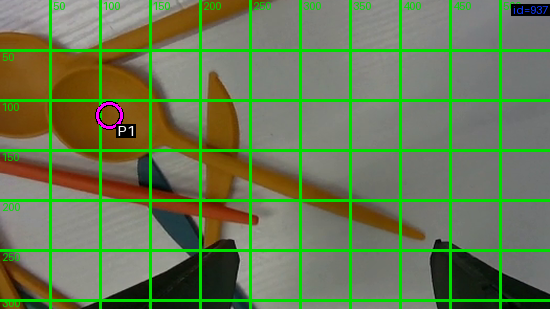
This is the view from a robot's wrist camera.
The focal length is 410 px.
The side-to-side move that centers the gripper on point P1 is 0.094 meters left.
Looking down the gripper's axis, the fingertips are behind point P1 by 0.055 meters.
